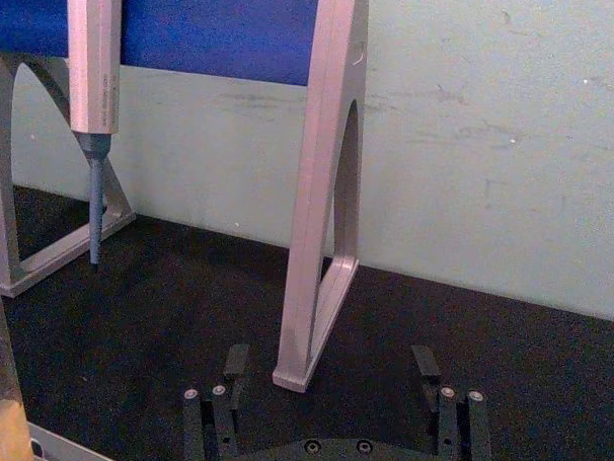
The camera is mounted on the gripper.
How far from the camera would you say the spot at [317, 218] is, in centimeters? Just the number.
25.2

Could you estimate how far the spot at [377, 139] is from the camera, in centimeters? Just the number.
37.0

i need the depth for the spot at [397, 2]
[centimeters] Just the number.
31.4

How do the spot at [57, 165] and the spot at [401, 253] compare, which is closer to the camera?
spot at [401, 253]

How far is the spot at [57, 165] located from the spot at [197, 139], in centimeters? Just the number.
22.9

